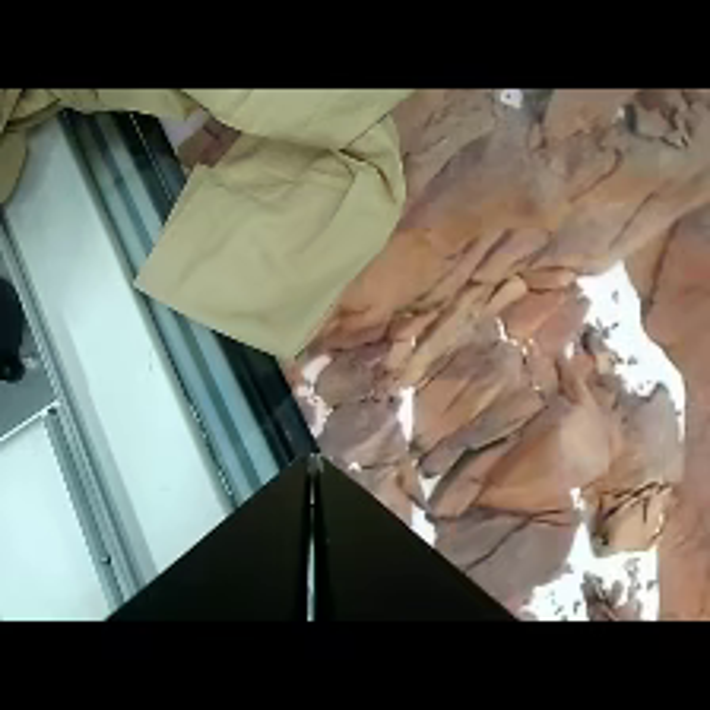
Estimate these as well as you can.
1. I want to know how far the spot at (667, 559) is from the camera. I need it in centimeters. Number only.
37.7
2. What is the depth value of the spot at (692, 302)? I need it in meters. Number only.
0.393
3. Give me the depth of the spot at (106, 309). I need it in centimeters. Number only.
56.7
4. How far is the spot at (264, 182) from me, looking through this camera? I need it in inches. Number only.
19.6
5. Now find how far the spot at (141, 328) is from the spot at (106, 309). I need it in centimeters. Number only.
3.9
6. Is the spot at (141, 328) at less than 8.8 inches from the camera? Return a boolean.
false
